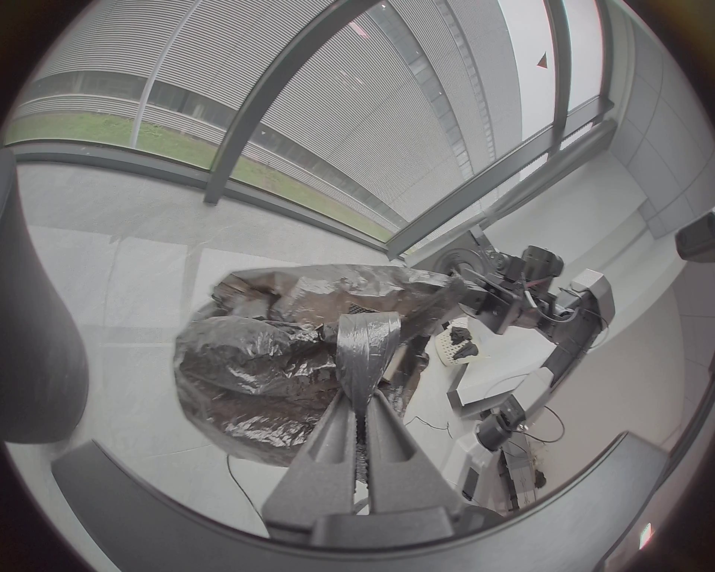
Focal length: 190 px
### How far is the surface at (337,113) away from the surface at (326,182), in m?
That's roughly 0.366m.

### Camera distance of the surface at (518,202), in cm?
I'd say 121.7cm.

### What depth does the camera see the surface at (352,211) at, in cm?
I'd estimate 121.6cm.

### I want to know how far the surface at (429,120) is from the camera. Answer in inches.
Its depth is about 29.3in.

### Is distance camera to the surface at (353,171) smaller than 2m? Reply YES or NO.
YES

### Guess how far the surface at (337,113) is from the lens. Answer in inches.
Somewhere near 24.7in.

